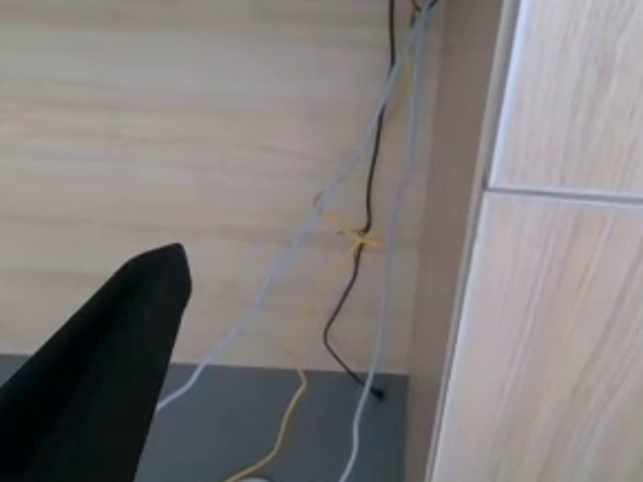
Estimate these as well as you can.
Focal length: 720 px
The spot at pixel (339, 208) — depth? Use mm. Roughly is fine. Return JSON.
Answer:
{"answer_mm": 1005}
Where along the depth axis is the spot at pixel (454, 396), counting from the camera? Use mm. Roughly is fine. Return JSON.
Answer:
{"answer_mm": 492}
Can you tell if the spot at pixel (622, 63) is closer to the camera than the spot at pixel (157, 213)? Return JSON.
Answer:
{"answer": true}
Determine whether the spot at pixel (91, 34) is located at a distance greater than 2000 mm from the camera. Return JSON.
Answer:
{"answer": false}
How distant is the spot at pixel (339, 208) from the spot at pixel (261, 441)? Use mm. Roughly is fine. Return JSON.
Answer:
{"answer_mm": 386}
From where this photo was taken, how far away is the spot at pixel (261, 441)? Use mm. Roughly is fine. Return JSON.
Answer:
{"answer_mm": 1139}
